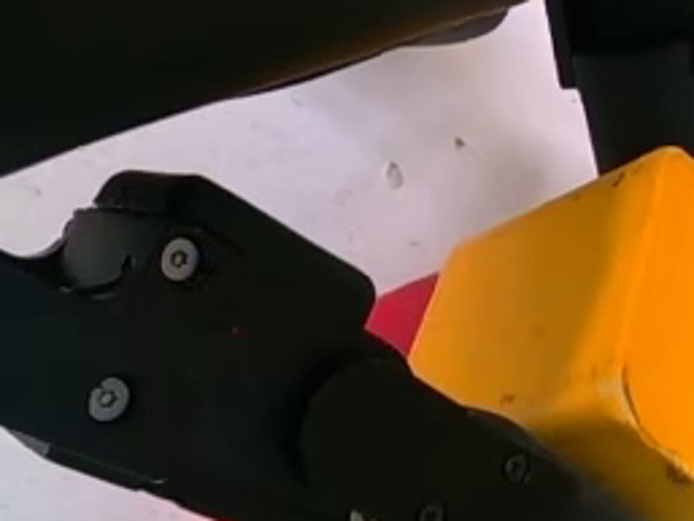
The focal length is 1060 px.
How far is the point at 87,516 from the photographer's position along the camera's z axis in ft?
0.59

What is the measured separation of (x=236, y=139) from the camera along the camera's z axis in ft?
0.69

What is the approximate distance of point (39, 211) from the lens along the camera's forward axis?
179mm

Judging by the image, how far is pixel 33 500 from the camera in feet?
0.57

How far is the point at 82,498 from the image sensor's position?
7.05 inches

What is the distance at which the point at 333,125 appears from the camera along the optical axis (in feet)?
0.73

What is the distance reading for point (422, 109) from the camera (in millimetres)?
239
